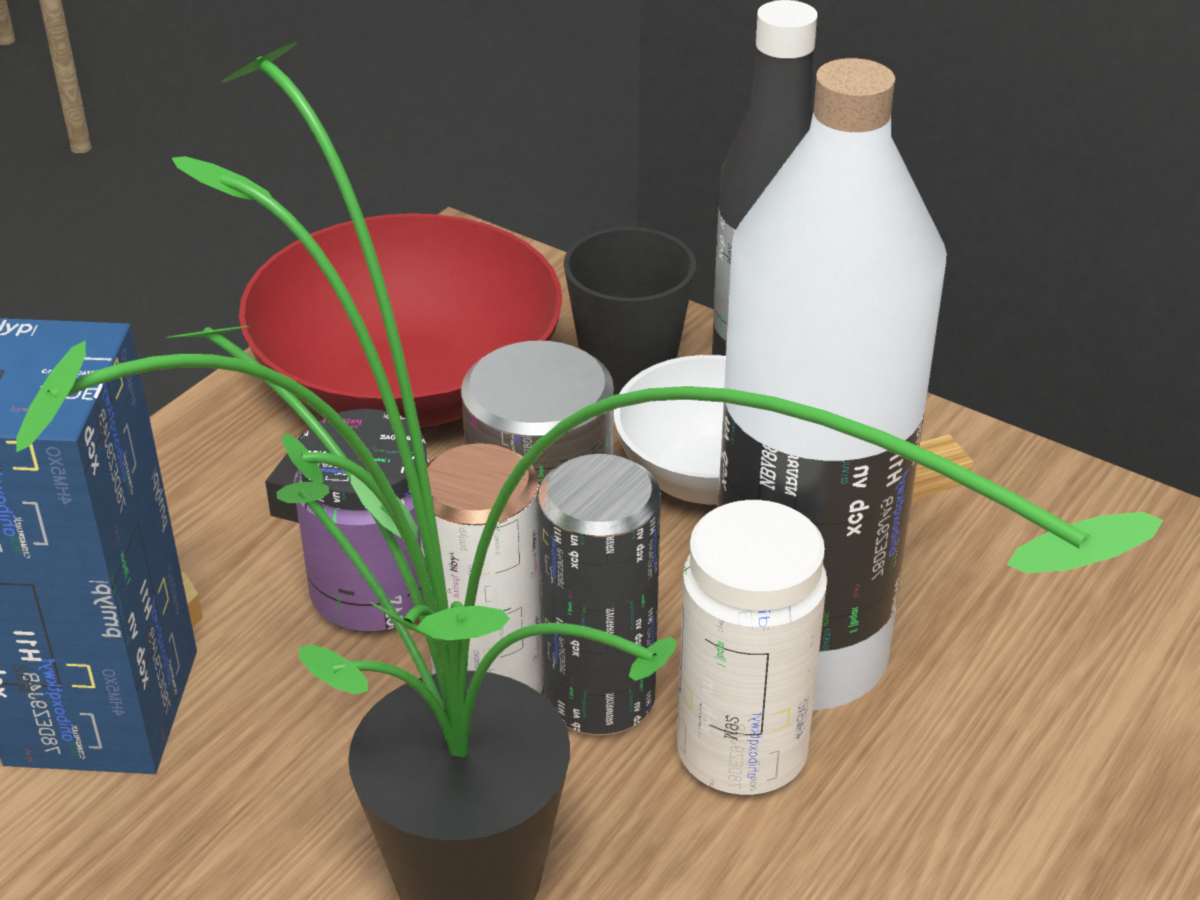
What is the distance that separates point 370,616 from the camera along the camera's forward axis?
88.8cm

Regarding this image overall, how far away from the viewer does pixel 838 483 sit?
77.1cm

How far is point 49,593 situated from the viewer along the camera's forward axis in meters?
0.760

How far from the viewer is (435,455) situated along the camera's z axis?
1.008 m

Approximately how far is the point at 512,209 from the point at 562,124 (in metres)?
0.238

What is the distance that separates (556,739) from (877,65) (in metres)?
0.298

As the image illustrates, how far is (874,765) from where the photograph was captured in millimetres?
836

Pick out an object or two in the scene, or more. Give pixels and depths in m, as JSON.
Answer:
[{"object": "can", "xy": [599, 588], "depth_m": 0.784}, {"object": "bowl", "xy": [433, 297], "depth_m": 1.101}]

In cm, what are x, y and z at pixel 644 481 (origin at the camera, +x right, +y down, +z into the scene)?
(1.9, 1.4, 78.5)

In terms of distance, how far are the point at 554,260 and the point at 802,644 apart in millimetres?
458

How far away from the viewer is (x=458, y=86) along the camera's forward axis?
2.706 metres

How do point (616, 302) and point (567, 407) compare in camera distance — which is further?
point (616, 302)

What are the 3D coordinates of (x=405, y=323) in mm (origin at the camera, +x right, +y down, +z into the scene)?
(-118, -77, 1096)

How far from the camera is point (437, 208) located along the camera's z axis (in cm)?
244.3

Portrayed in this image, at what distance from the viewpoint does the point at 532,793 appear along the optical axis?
2.361 ft

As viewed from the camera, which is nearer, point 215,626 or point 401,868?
point 401,868

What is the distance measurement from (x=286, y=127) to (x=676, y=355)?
1697 mm

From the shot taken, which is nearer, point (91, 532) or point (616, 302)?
point (91, 532)
